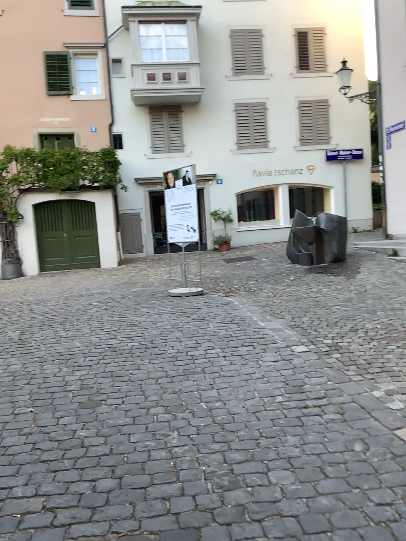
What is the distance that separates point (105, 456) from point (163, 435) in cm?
38

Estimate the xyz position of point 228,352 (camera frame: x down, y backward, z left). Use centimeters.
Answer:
(88, -445, -26)

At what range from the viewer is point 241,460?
2479mm

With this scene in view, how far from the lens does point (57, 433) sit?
2.93 meters

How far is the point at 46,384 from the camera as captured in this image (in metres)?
3.81

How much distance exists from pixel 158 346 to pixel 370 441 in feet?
8.49

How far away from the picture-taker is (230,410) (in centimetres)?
315

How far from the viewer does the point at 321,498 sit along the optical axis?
2121 millimetres

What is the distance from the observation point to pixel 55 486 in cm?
233

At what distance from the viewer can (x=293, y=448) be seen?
259cm

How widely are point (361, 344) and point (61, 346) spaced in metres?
3.13

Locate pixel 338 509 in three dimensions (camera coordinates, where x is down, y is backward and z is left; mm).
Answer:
(1115, -2043, -620)

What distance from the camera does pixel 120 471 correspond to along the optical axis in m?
2.44

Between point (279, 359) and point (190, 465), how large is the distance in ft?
6.21

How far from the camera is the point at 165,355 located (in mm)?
4480

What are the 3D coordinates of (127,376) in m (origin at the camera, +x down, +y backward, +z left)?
(0.98, -3.94, 0.66)
